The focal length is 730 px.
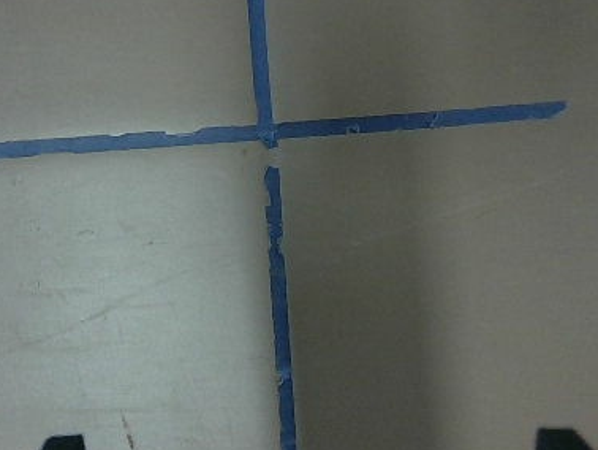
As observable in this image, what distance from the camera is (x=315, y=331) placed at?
46.7cm

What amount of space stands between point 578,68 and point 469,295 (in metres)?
0.152

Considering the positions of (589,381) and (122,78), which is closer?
(122,78)

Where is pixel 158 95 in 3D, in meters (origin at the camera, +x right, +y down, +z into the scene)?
(-0.084, -0.078, 0.434)

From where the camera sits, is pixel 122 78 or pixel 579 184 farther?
pixel 579 184

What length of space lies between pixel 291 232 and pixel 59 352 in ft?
0.540

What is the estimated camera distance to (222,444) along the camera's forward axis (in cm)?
47.6

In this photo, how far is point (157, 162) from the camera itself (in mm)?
441

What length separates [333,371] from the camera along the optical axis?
472 mm

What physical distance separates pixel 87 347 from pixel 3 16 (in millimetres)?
208

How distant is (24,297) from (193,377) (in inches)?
4.62

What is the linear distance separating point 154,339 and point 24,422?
0.325 feet

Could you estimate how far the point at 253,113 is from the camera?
440 millimetres

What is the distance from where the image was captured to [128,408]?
467 mm

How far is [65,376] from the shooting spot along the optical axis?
0.460 metres

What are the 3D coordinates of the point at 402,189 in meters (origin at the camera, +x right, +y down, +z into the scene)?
(0.063, -0.022, 0.455)

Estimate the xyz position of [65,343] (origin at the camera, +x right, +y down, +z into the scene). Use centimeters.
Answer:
(-14.6, 7.4, 45.6)

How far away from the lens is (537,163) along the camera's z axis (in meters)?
0.458

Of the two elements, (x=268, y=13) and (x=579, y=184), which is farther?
(x=579, y=184)

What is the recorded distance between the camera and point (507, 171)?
457 millimetres

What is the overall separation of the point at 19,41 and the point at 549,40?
316 millimetres
